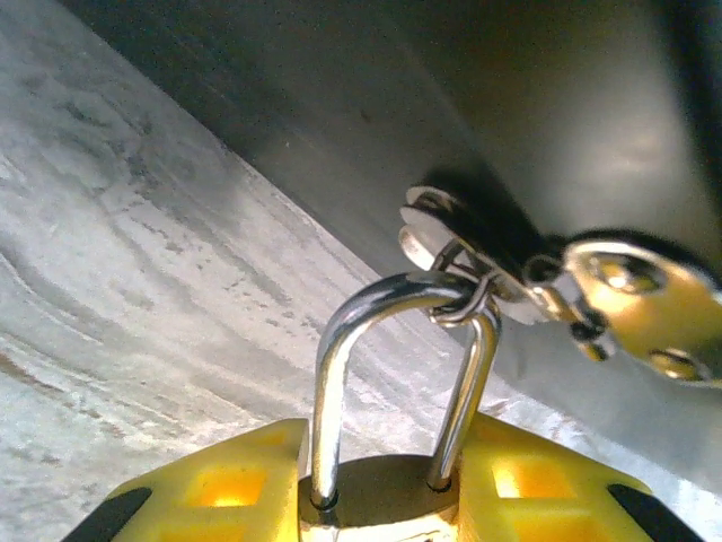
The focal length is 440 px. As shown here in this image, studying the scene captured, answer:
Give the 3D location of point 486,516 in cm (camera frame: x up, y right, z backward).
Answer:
(-3.1, 1.5, -5.5)

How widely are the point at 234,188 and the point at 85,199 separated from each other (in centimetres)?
2.7

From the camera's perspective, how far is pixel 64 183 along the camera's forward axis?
0.248ft

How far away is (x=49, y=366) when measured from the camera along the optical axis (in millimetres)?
80

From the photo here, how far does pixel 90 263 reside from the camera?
0.264 feet

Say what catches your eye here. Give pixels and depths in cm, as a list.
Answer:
- padlock (378, 506): 7.0 cm

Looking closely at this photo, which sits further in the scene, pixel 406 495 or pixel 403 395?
pixel 403 395

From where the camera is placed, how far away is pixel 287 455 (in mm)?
71

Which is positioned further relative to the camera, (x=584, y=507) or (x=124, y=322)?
(x=124, y=322)

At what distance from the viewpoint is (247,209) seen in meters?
0.09

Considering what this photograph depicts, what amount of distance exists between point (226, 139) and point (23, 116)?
0.105 ft

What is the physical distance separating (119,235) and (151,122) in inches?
0.85

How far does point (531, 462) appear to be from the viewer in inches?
2.74

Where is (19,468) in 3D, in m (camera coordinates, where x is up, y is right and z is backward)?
(-0.036, -0.065, -0.082)

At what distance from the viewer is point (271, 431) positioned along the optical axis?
8.1 cm

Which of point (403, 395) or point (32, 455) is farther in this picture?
point (403, 395)

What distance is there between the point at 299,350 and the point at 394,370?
1.26 inches

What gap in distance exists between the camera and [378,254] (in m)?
0.10
